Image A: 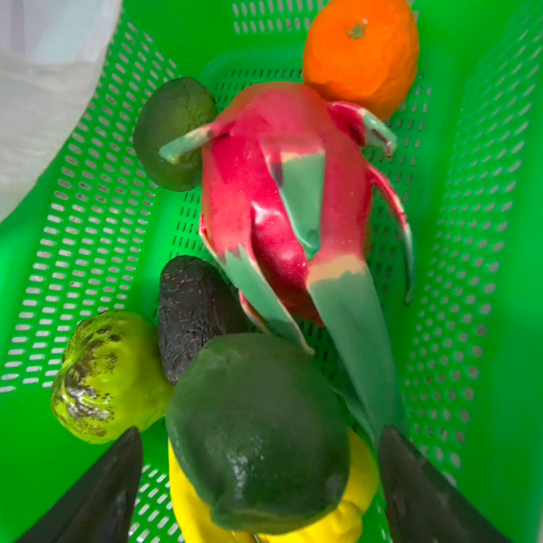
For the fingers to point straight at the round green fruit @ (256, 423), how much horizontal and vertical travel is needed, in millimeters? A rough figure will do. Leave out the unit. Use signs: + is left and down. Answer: (0, -2)
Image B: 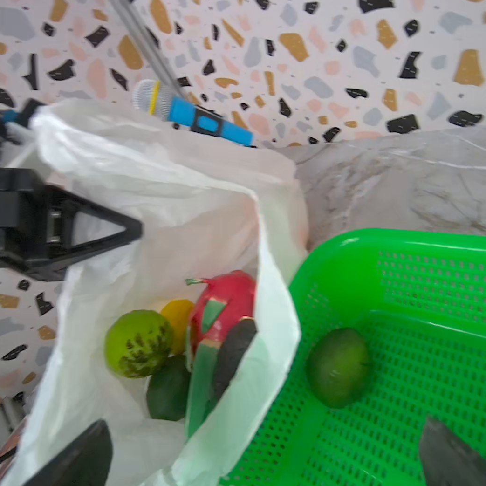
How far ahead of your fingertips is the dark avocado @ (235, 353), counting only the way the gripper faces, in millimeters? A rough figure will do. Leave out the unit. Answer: 175
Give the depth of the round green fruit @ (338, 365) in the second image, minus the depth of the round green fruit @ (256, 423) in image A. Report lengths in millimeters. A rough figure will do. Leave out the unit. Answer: 196
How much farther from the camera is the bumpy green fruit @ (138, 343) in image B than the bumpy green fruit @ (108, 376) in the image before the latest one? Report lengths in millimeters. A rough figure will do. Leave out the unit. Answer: 182
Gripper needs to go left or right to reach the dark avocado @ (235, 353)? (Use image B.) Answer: left
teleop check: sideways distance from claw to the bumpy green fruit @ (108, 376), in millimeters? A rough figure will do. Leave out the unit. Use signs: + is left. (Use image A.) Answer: 80
